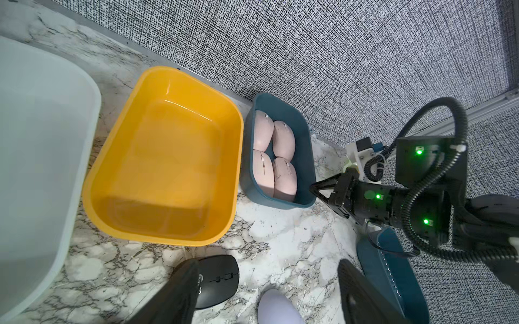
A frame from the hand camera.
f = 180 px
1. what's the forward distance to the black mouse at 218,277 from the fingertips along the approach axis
9.2 centimeters
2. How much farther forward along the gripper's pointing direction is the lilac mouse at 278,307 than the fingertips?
9.4 centimeters
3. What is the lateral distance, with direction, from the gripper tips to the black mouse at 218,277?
left by 6.4 centimeters
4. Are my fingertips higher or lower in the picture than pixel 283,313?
higher
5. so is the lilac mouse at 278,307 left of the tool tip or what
no
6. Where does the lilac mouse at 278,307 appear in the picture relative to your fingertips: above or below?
below
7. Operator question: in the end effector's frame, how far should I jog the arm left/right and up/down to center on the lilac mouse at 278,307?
right by 2.0 centimeters and down by 22.1 centimeters
